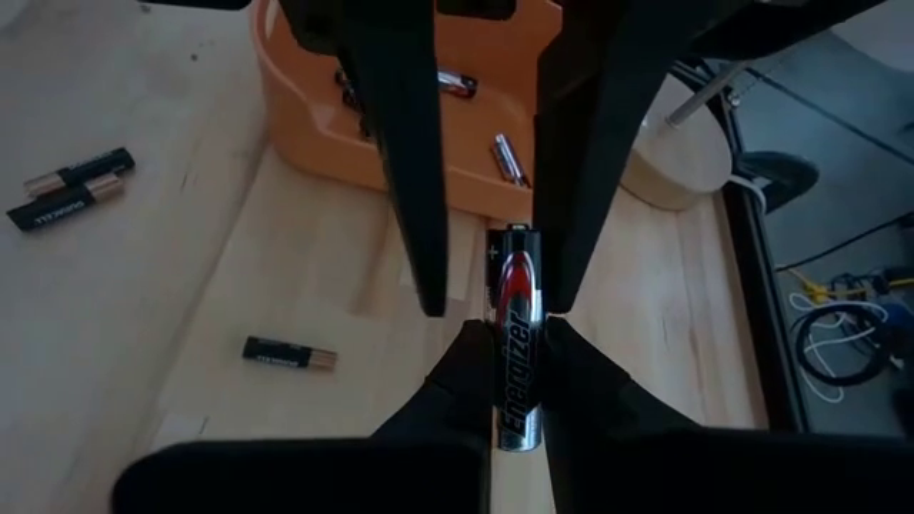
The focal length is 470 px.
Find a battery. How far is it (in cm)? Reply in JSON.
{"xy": [516, 314], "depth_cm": 9.8}
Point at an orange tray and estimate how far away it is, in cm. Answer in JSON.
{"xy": [490, 50], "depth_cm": 33.7}
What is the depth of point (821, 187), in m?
2.372
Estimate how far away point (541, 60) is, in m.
0.127
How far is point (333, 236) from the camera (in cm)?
26.4
